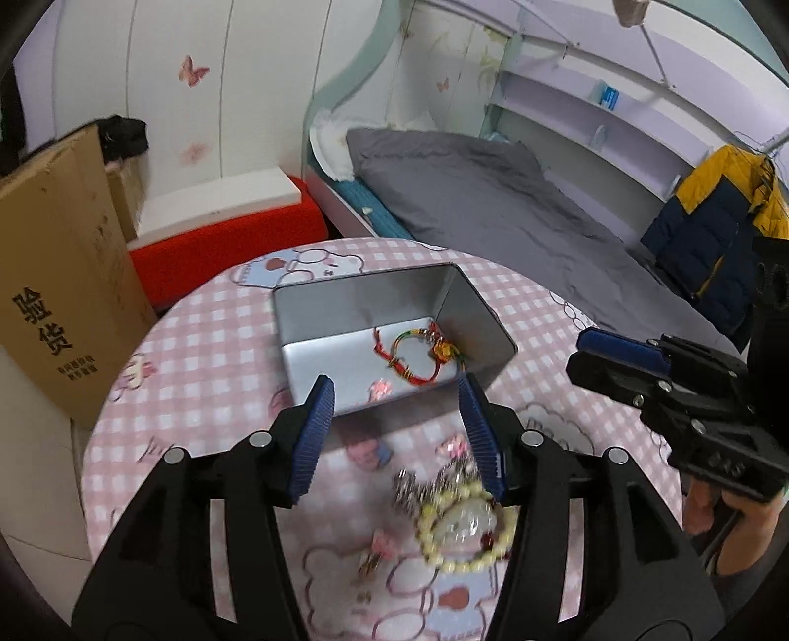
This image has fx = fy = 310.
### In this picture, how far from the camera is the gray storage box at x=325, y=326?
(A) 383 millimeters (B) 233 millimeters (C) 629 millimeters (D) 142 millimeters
(B) 233 millimeters

